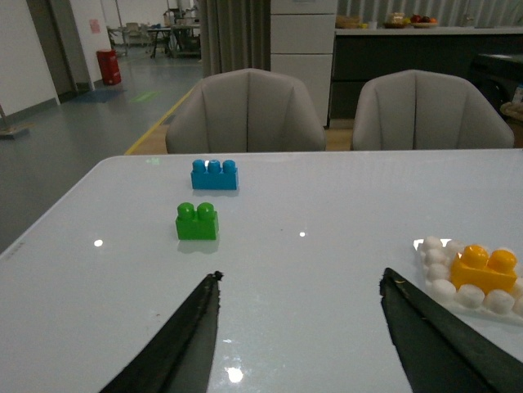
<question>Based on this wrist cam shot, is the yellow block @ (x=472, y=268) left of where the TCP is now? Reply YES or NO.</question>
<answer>NO</answer>
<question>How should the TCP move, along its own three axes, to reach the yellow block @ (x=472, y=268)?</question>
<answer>right by 26.1 centimeters, down by 21.0 centimeters and forward by 23.6 centimeters</answer>
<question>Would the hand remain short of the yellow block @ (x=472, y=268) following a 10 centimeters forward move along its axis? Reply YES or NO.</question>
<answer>YES</answer>
